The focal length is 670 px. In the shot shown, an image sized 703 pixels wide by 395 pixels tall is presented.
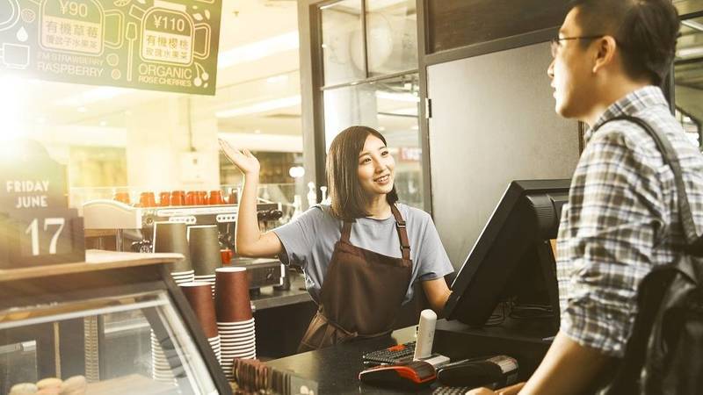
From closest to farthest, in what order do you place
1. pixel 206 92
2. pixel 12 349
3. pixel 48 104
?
pixel 12 349
pixel 206 92
pixel 48 104

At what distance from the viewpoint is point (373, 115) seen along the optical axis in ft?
14.7

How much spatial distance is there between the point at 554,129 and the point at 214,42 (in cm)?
182

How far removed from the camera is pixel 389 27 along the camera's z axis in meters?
4.18

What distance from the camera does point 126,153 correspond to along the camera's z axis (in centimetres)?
1198

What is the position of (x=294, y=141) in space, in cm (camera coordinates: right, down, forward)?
(-132, -130, 1562)

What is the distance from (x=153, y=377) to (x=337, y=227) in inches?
45.3

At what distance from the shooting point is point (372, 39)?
4277 mm

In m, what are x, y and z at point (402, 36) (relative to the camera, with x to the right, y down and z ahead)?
(0.31, -0.98, 4.09)

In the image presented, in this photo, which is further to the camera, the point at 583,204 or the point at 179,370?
the point at 179,370

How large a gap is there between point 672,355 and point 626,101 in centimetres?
43

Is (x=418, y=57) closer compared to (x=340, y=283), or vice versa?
(x=340, y=283)

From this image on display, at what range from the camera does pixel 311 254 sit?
257 centimetres

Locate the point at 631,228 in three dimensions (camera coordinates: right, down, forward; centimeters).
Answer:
(43, 5, 104)

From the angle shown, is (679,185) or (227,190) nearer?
(679,185)

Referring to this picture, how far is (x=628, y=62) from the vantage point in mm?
1170

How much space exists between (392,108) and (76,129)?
395 inches

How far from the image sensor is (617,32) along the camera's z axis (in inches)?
45.6

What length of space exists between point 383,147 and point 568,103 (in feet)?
4.65

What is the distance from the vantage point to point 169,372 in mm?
1468

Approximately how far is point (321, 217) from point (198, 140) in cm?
893

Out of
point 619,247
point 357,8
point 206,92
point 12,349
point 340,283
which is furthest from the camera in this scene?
point 357,8

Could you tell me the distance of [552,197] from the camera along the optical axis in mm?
1539
